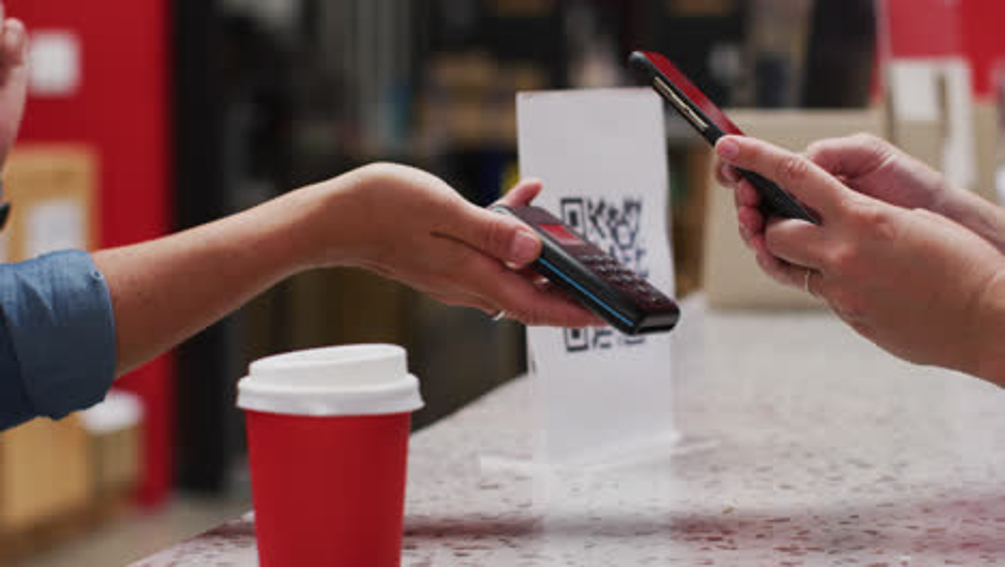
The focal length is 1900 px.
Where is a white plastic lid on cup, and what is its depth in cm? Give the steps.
Pixel: (331, 383)
Opposite edges: (239, 385), (417, 381)
Size in the image = sqrt((417 - 239)^2 + (385 - 381)^2) = 178 px
Physical size: about 8.3 cm
Distance = focal length * physical size / size in the image = 1900 * 8.3 / 178 = 88.6 cm
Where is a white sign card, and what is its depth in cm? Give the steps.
Pixel: (634, 230)
Opposite edges: (600, 93), (604, 462)
Size in the image = sqrt((604 - 600)^2 + (462 - 93)^2) = 369 px
Physical size: about 23.5 cm
Distance = focal length * physical size / size in the image = 1900 * 23.5 / 369 = 121.0 cm
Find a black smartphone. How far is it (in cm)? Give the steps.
Pixel: (711, 127)
Opposite edges: (641, 52), (810, 222)
Size in the image = sqrt((810 - 641)^2 + (222 - 52)^2) = 240 px
Physical size: about 14.1 cm
Distance = focal length * physical size / size in the image = 1900 * 14.1 / 240 = 111.6 cm
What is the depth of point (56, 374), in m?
1.005
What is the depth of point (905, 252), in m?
1.014
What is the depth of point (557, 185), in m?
1.183
